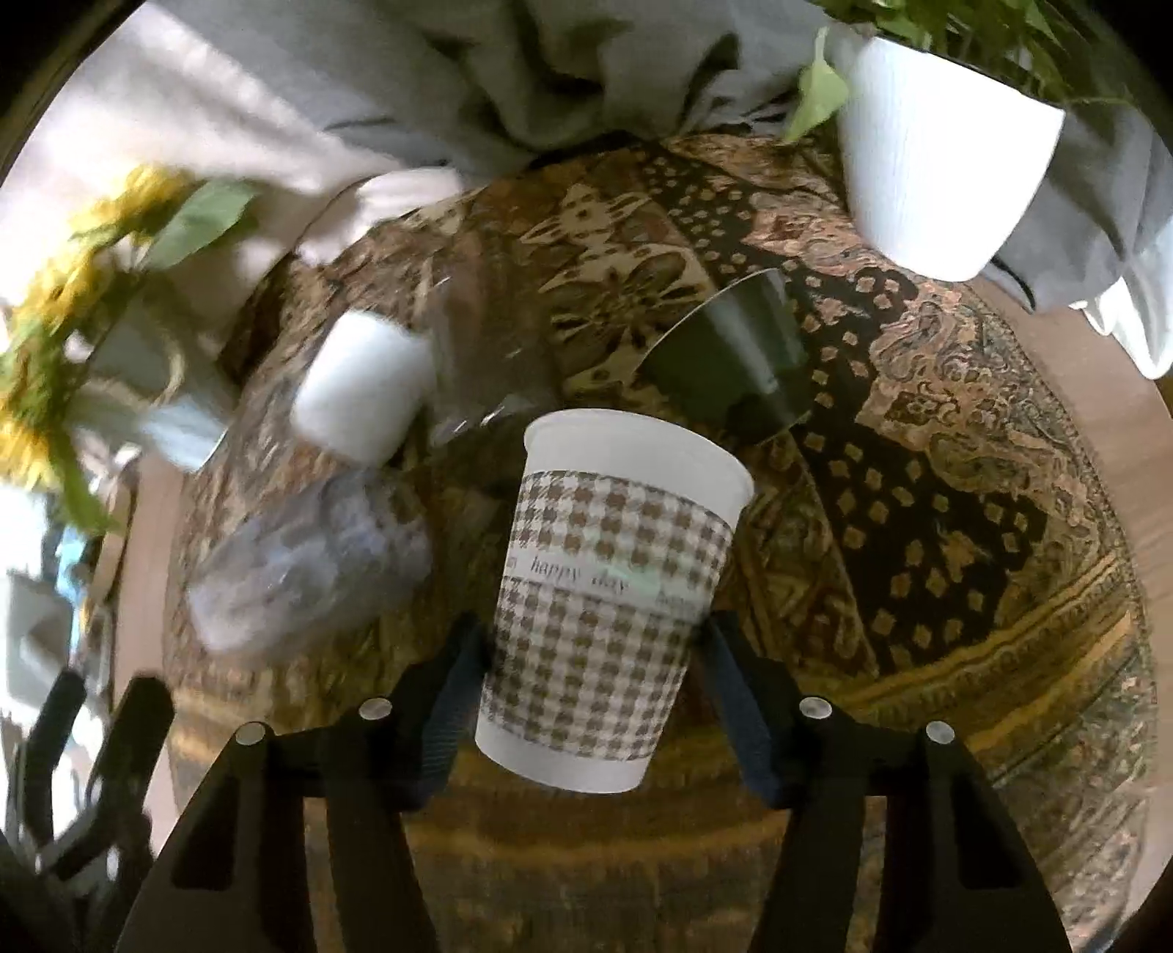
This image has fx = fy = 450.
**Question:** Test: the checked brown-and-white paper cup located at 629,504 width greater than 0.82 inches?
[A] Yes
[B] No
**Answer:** [A]

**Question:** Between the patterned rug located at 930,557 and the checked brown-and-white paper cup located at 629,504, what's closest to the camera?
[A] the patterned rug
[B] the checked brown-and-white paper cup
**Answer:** [B]

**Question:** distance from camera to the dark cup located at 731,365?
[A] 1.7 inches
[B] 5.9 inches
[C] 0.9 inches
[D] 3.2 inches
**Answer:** [B]

